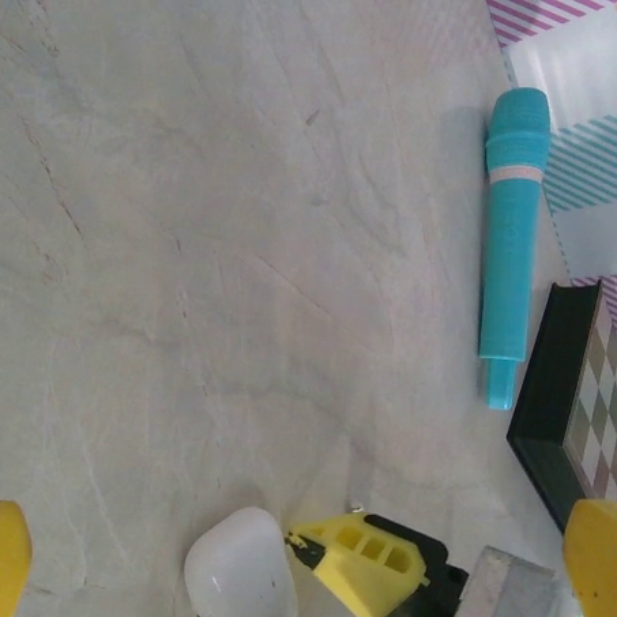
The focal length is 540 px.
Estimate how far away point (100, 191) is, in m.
0.19
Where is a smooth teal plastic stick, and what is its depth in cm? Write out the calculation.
Position in the image: (510, 244)
Edge pixels: (509, 409), (520, 88)
Apparent span = √((520 - 509)² + (409 - 88)²) = 321 px
Physical span ≈ 23.6 cm
Depth = focal length × physical span / apparent span = 540 × 23.6 / 321 = 39.7 cm
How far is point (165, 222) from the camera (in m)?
0.21
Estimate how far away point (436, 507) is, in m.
0.35
